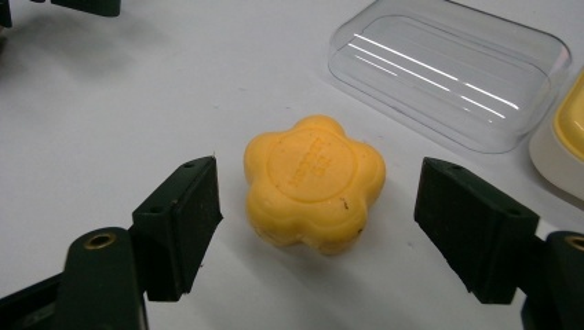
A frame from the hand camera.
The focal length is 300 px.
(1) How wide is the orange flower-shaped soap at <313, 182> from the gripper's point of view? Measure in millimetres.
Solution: 56 mm
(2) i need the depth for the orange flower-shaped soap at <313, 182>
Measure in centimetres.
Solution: 12 cm
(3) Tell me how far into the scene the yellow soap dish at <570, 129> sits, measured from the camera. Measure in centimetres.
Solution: 13 cm
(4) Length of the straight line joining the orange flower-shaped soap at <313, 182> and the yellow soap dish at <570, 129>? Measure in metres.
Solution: 0.12 m
